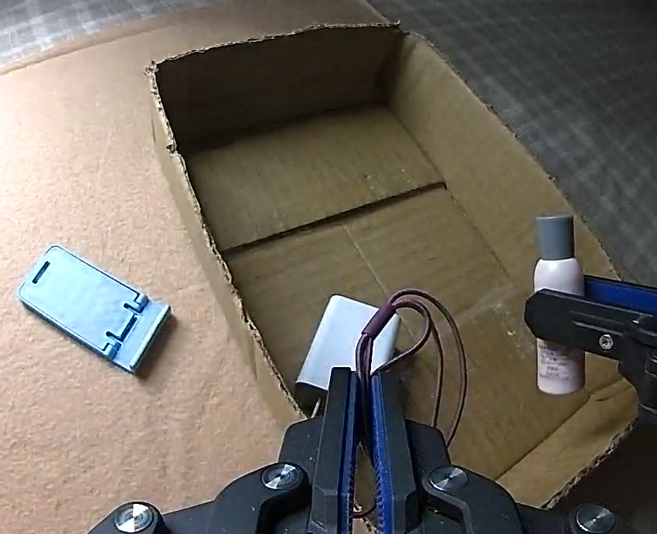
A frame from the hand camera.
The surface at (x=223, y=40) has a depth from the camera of 0.338 meters.
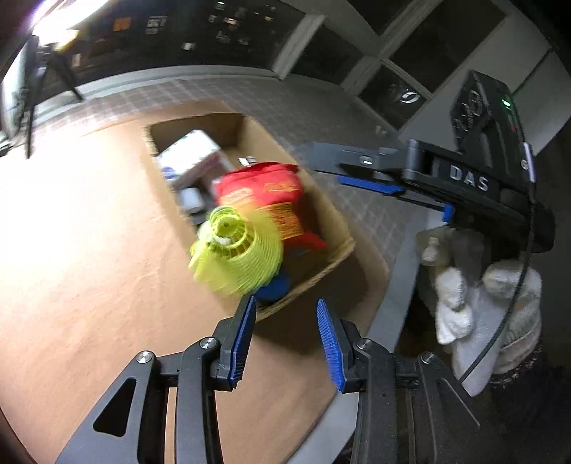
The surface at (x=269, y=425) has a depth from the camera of 0.181 meters.
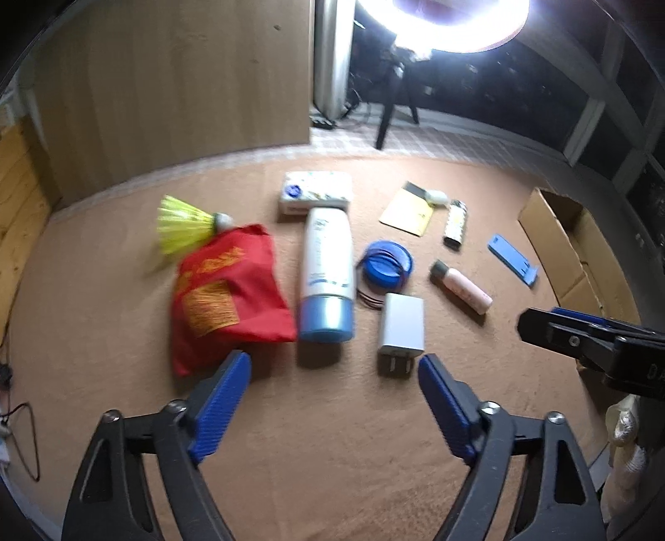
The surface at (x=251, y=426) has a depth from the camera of 0.191 meters.
